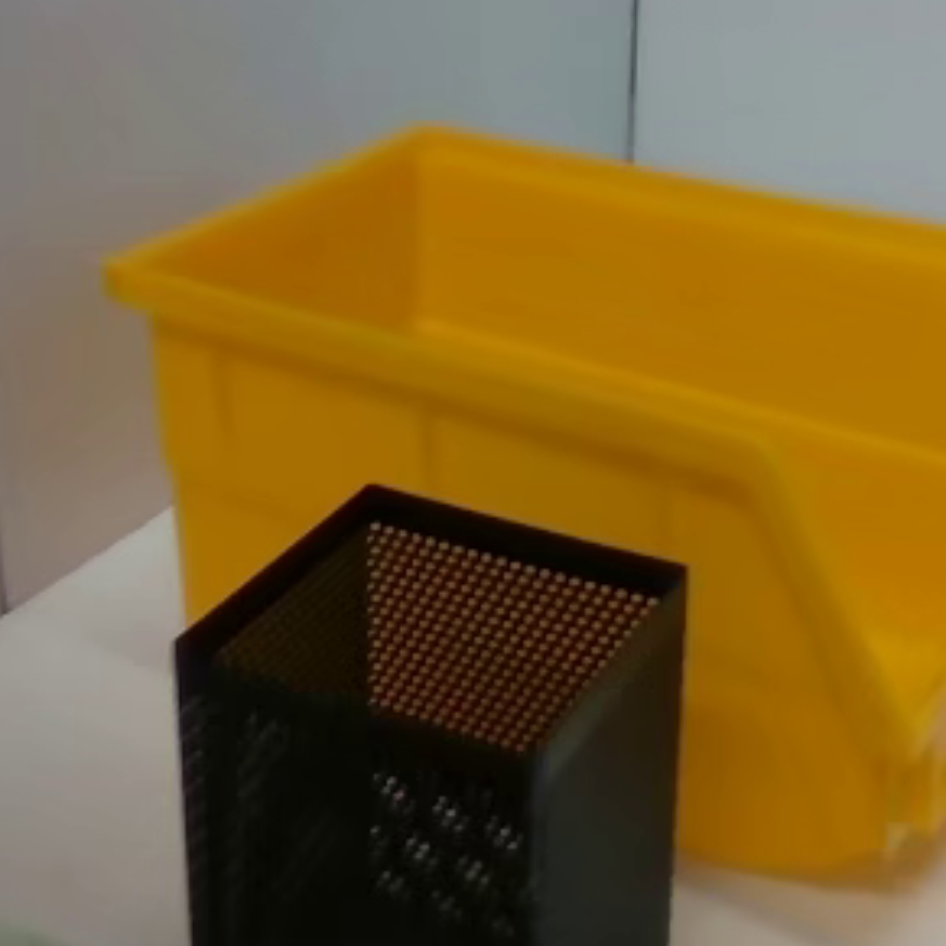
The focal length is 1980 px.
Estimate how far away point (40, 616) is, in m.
0.56
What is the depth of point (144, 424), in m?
0.59
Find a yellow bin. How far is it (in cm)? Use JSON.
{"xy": [707, 492], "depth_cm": 40.8}
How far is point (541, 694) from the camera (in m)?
0.40
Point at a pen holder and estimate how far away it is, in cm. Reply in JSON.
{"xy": [430, 853], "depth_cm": 33.4}
